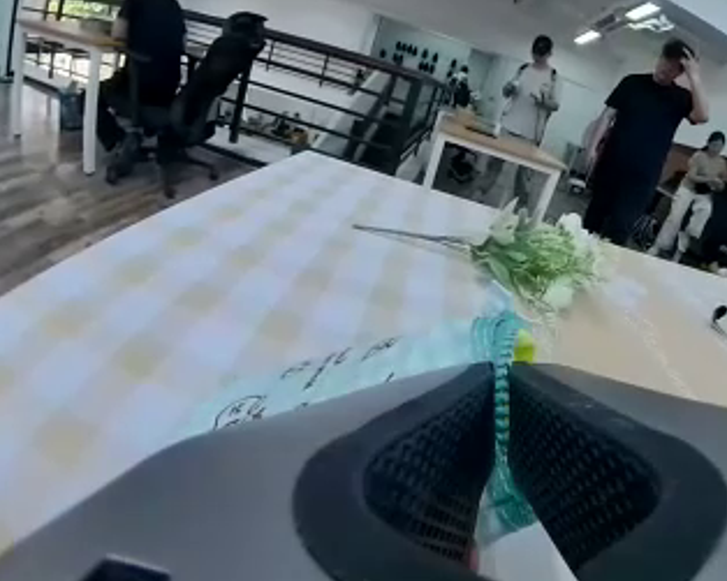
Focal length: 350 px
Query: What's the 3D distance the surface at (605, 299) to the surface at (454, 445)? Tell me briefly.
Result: Around 17.4 in.
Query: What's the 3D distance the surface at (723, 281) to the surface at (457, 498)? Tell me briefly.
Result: Around 36.7 in.
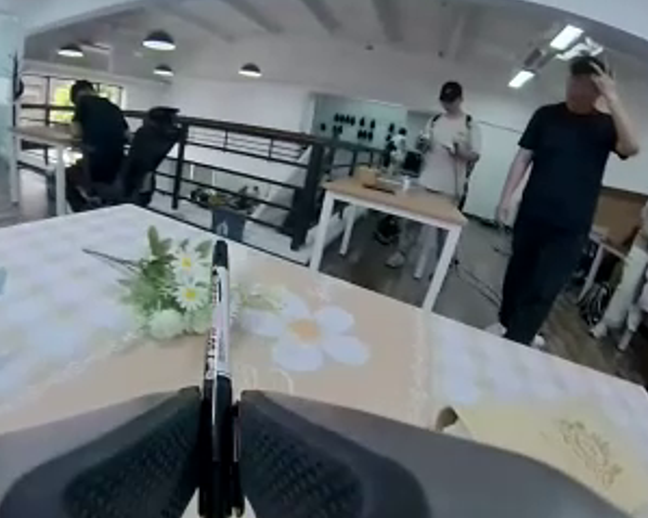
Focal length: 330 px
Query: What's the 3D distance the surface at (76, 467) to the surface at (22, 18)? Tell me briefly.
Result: Around 206.5 in.
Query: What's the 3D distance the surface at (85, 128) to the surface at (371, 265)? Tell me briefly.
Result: Around 100.1 in.
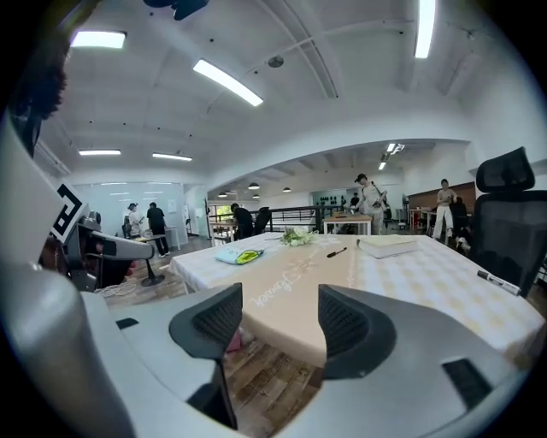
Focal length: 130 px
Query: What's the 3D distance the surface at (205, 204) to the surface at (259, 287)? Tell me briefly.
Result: Around 195.7 in.
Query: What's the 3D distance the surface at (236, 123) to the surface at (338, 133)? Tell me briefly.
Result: Around 101.7 in.
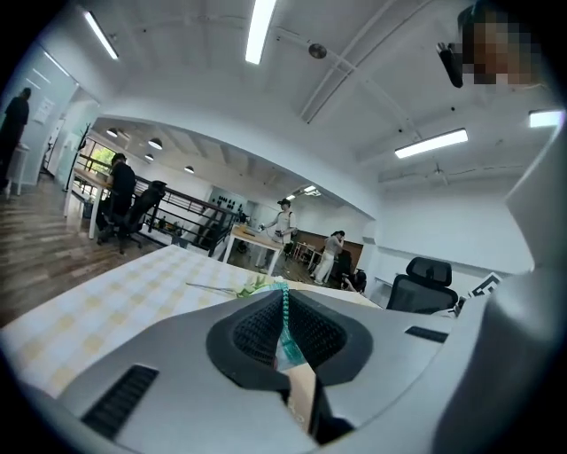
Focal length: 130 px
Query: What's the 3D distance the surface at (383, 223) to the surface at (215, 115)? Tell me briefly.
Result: Around 165.6 in.
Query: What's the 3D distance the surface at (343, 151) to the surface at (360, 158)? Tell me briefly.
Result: Around 17.2 in.
